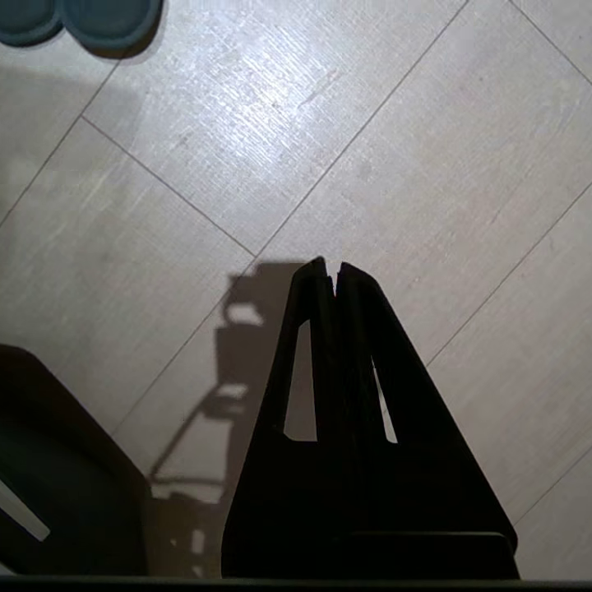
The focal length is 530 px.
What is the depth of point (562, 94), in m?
0.47
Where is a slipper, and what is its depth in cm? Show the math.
Location: (108, 25)
Edges: (63, 25), (154, 25)
Apparent size = 154 - 63 = 91 px
Real size ~ 7.3 cm
Distance = focal length * real size / apparent size = 530 * 7.3 / 91 = 42.5 cm
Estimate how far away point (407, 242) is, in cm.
49.5
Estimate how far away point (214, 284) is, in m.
0.50
